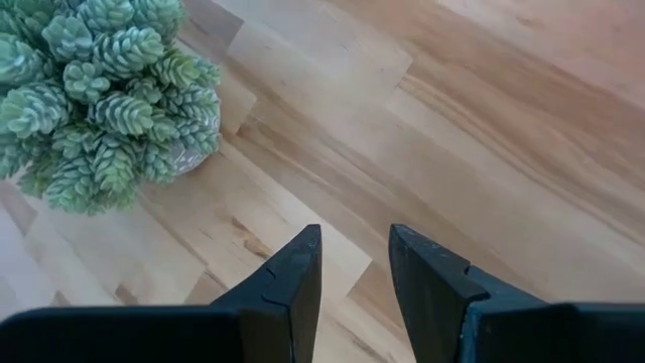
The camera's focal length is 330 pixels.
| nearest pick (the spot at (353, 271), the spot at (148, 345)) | The spot at (148, 345) |
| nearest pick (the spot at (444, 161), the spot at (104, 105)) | The spot at (104, 105) |
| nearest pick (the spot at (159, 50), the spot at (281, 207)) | The spot at (159, 50) |
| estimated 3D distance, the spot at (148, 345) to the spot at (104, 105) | 0.163 meters |
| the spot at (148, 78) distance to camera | 0.172 meters |
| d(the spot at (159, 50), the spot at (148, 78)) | 0.021 meters |
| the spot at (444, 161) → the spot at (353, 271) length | 0.097 meters |
